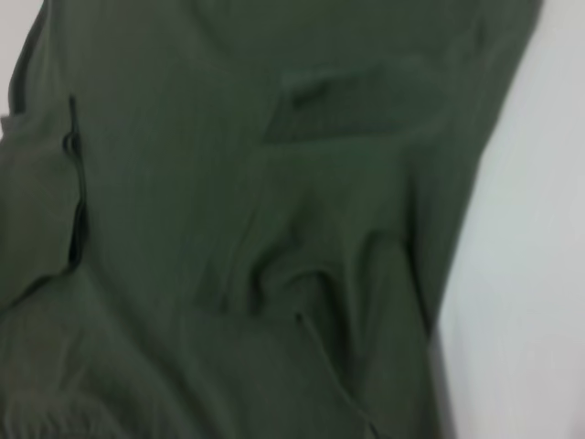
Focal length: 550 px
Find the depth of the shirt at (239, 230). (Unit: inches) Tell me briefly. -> Measured from the camera, the shirt at (239, 230) is 14in away.
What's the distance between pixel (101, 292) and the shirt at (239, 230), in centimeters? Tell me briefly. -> The shirt at (239, 230) lies at a distance from pixel (101, 292) of about 14cm.
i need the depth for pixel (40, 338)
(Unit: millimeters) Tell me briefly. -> In camera coordinates, pixel (40, 338) has a depth of 440mm.
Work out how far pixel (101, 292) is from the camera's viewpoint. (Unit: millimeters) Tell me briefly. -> Looking through the camera, pixel (101, 292) is about 415mm away.
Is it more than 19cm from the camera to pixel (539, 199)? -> Yes
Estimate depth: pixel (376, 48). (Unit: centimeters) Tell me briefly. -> The distance from the camera to pixel (376, 48) is 33cm.
